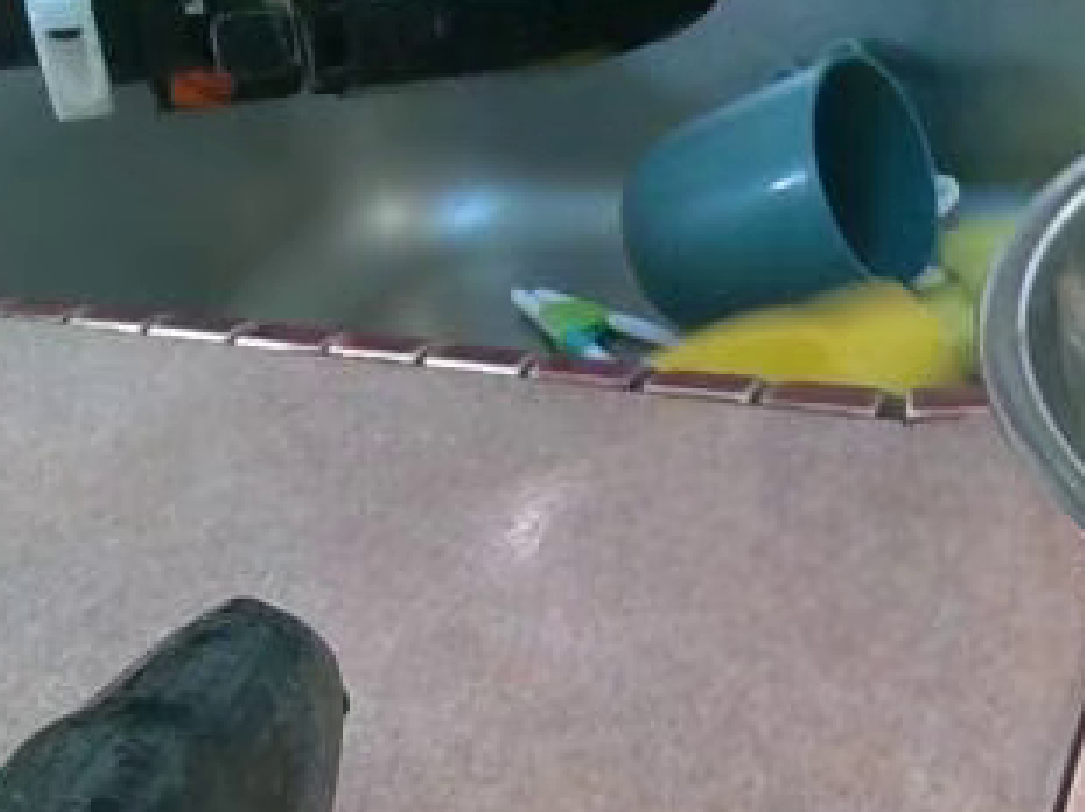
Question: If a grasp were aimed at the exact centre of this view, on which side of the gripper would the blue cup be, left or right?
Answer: right

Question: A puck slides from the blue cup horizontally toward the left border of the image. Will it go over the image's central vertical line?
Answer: yes

